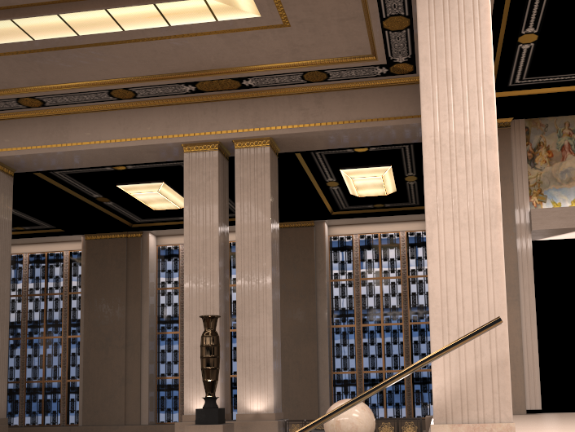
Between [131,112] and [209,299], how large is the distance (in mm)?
4085

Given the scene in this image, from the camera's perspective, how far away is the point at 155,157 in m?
15.3

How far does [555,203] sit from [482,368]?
24.5 ft

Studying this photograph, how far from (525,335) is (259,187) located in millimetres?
5687

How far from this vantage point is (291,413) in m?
19.4

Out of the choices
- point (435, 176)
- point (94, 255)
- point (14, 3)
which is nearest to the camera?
point (435, 176)

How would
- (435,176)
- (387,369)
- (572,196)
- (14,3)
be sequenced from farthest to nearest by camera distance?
(387,369), (572,196), (14,3), (435,176)

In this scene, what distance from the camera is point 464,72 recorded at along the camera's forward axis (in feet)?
22.8

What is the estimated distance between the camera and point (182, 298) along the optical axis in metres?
21.6

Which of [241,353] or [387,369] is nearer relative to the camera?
[241,353]

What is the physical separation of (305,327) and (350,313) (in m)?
1.43

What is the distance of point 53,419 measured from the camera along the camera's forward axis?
70.6 feet

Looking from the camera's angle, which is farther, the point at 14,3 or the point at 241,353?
the point at 241,353

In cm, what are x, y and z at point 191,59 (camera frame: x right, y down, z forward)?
(-167, -271, 1323)

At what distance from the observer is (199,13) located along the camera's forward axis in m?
11.7

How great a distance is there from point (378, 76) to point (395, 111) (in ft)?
2.33

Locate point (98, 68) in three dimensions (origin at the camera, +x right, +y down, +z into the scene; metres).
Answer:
(-3.36, -2.61, 13.54)

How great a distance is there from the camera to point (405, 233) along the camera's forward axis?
67.8 feet

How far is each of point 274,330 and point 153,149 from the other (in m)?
4.43

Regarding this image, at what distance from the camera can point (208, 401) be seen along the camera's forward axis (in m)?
11.9

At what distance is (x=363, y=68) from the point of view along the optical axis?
13344 mm

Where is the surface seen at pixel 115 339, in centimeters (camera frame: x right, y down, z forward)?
(-504, 361, 2101)

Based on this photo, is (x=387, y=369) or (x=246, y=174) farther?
(x=387, y=369)
